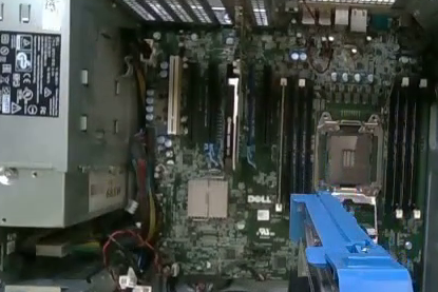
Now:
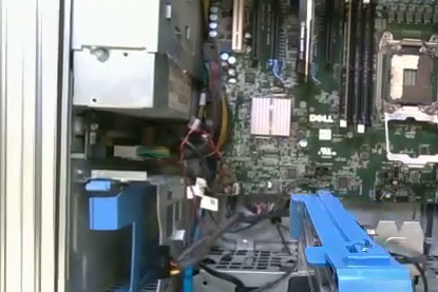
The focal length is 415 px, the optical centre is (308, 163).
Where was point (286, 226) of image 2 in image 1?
out of view
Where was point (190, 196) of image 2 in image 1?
[121, 287]
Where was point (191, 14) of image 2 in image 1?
[122, 104]
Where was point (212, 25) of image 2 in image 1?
[149, 109]
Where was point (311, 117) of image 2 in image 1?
[250, 198]
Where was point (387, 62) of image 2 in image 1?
[326, 143]
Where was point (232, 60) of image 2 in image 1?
[169, 143]
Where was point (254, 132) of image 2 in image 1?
[192, 214]
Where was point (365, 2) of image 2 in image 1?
[301, 85]
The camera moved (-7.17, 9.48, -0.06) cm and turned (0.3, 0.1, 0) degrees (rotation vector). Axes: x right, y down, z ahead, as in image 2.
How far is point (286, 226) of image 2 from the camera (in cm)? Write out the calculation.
Same point in image 1: out of view, so can't triangulate
Depth ≈ 48.3 cm
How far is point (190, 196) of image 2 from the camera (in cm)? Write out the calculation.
Same point in image 1: (121, 287)
Lens distortion: small
With the camera's turn undone = (121, 287) rotated by (-0.3, -0.1, 0) degrees = (120, 289)
Disparity in y = 289 − 196 = 93 px
Pixels from centre = 289 − 163 = 126 px
Depth = (focal length × move down − pixels from centre × move ahead) / disparity = (415 × 9.48 − 126 × (-0.06)) / 93 = (3934.2 − (-7.56)) / 93 = 3941.76 / 93 = 42.4 cm
